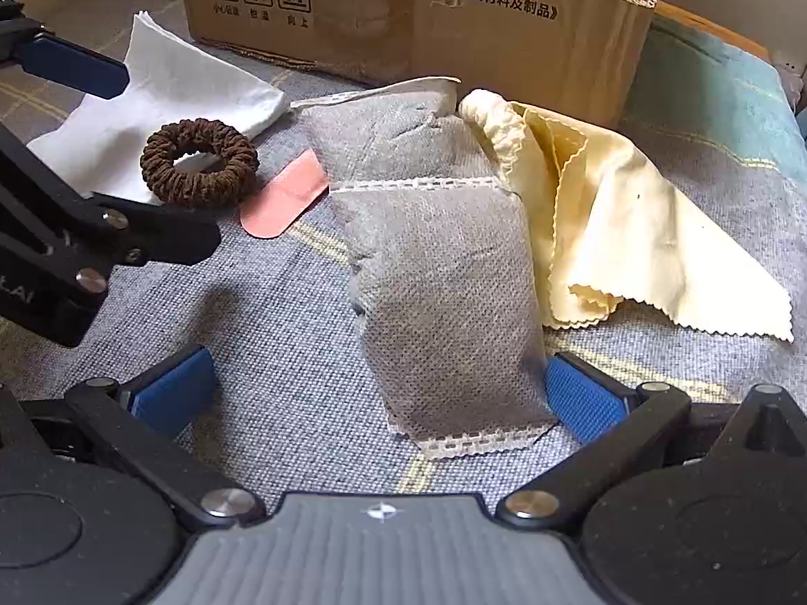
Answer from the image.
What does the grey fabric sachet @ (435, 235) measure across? Around 0.055 m.
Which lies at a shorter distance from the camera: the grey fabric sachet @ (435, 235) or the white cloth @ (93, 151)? The grey fabric sachet.
